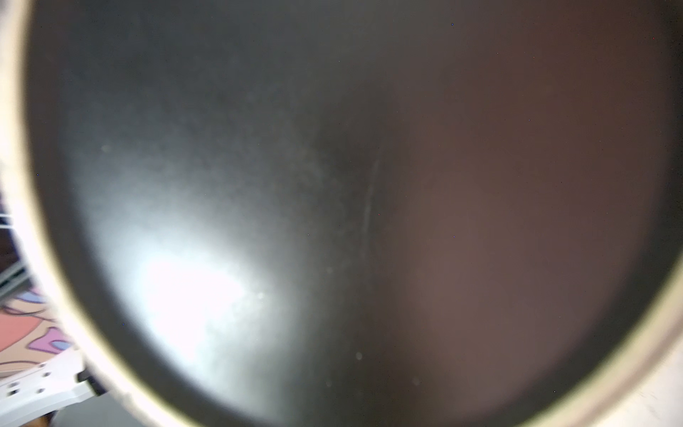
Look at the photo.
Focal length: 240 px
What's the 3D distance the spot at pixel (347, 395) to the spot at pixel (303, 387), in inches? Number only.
0.4

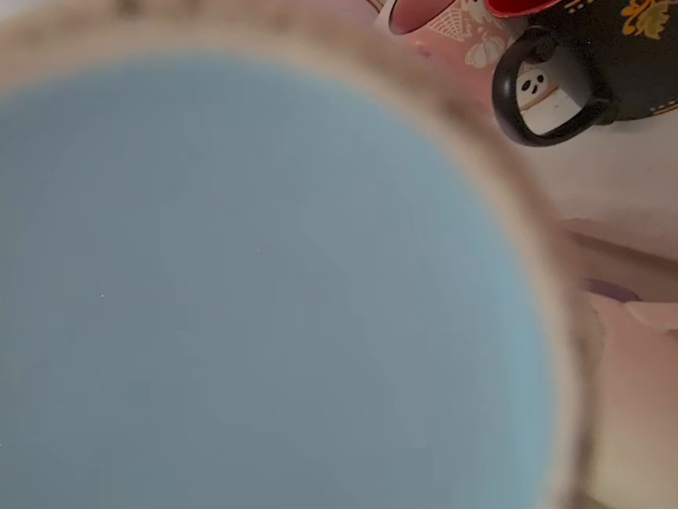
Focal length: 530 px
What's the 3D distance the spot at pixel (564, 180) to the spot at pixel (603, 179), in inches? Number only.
1.0

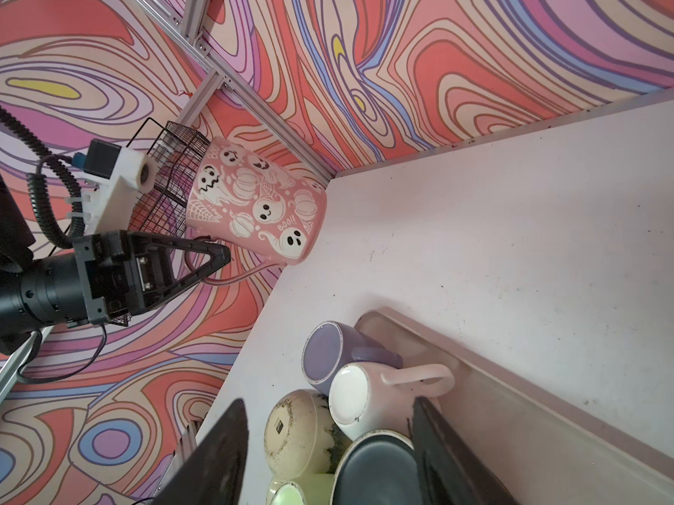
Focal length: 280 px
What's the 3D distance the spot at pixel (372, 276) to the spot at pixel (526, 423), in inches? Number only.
10.9

